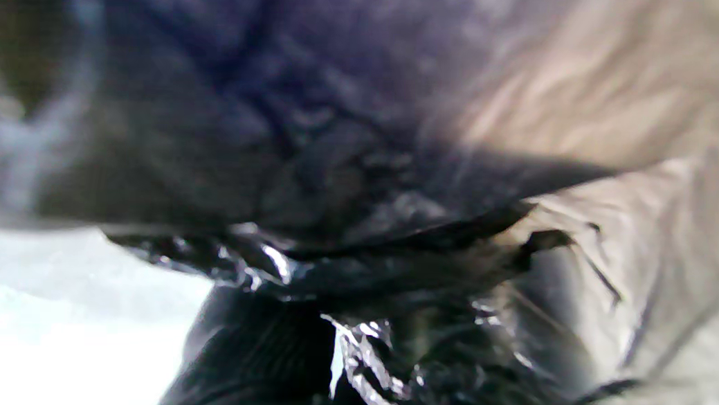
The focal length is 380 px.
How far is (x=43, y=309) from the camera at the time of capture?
0.546 m

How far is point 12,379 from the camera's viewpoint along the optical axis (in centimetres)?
49.4

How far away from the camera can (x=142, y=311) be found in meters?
0.516

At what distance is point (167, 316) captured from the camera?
0.505 meters

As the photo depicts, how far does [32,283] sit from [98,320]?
6.05 inches

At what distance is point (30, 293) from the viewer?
0.565m

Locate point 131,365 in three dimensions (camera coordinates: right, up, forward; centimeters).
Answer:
(-29.7, -21.3, 47.8)

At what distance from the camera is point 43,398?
474 mm

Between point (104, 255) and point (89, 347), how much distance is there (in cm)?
14.2

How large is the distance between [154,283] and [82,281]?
0.412ft

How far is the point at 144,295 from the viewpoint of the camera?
529 millimetres

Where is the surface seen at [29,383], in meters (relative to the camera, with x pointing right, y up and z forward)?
(-0.443, -0.242, 0.487)

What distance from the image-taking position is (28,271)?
0.590 meters

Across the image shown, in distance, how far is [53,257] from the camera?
598 millimetres

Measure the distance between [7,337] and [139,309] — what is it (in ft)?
0.680

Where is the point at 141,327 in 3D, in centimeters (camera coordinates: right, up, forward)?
(-29.6, -17.0, 50.3)

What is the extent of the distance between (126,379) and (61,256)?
0.837ft
